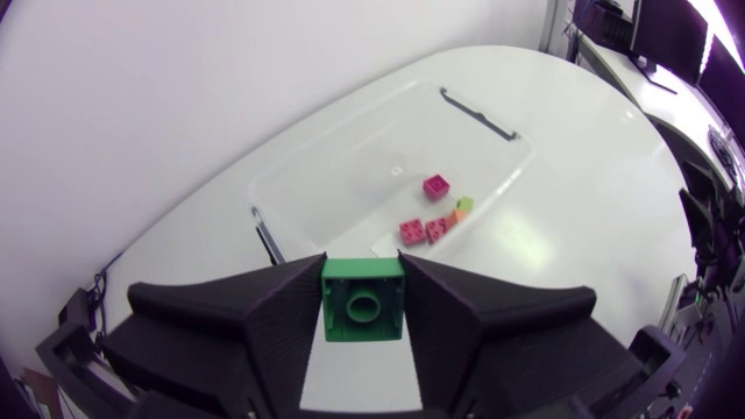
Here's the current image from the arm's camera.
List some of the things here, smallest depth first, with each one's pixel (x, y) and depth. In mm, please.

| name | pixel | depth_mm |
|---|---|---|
| lime green toy brick | [362, 298] | 105 |
| pink toy brick | [434, 229] | 351 |
| clear plastic container | [347, 189] | 365 |
| lime green toy brick | [467, 203] | 366 |
| pink toy brick | [412, 232] | 372 |
| pink toy brick | [435, 187] | 407 |

